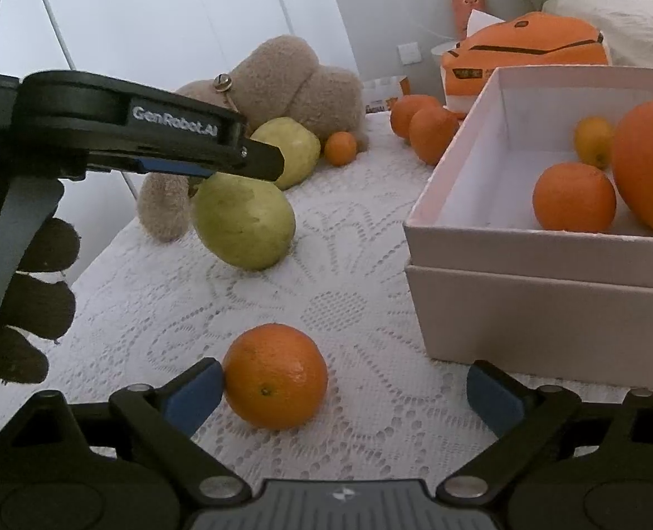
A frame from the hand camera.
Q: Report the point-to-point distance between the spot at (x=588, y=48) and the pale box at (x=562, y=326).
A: 26.2 cm
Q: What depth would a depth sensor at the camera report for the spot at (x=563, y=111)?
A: 23.7 cm
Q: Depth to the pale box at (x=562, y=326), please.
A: 11.9 cm
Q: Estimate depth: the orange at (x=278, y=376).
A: 13.0 cm
